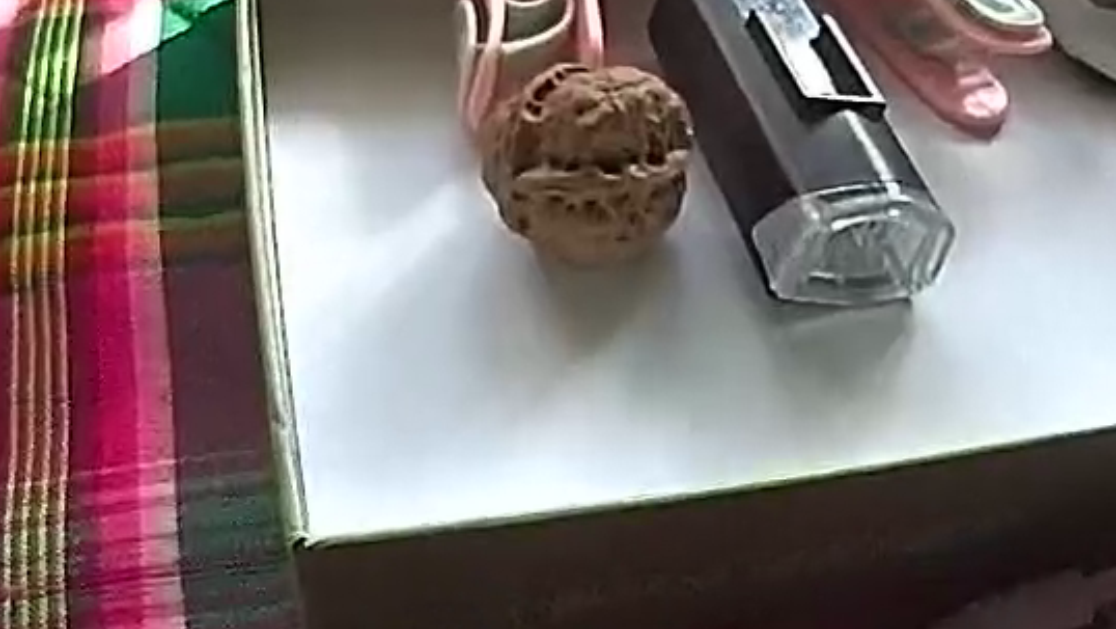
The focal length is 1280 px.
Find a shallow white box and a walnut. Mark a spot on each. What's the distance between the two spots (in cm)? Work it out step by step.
Shallow white box: at (529, 457), depth ≈ 16.5 cm
Walnut: at (588, 158), depth ≈ 17.1 cm
Gap across the image ≈ 4.1 cm
Depth gap = 17.1 - 16.5 = 0.6 cm
Straight-line distance = √(gap across the image² + depth gap²) = √(4.1² + 0.6²) = 4.1 cm
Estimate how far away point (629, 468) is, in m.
0.17
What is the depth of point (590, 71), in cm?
17.6
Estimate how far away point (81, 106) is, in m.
0.19
